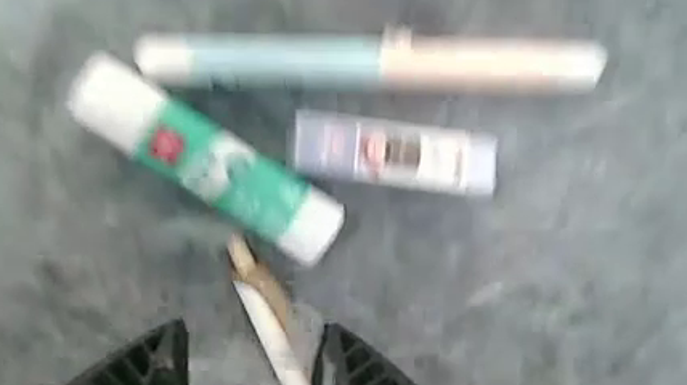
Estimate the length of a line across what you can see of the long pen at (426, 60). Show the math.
Real size: about 14.7 cm
Endpoints: (133, 54), (605, 64)
Size in the image = sqrt((605 - 133)^2 + (64 - 54)^2) = 472 px
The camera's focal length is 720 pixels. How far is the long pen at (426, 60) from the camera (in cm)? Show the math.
Distance = focal length * real size / size in the image = 720 * 14.7 / 472 = 22.4 cm
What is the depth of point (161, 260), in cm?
21.1
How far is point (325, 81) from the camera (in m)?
0.219
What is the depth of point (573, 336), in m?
0.219
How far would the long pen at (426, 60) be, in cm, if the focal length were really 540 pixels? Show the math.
Distance = focal length * real size / size in the image = 540 * 14.7 / 472 = 16.8 cm
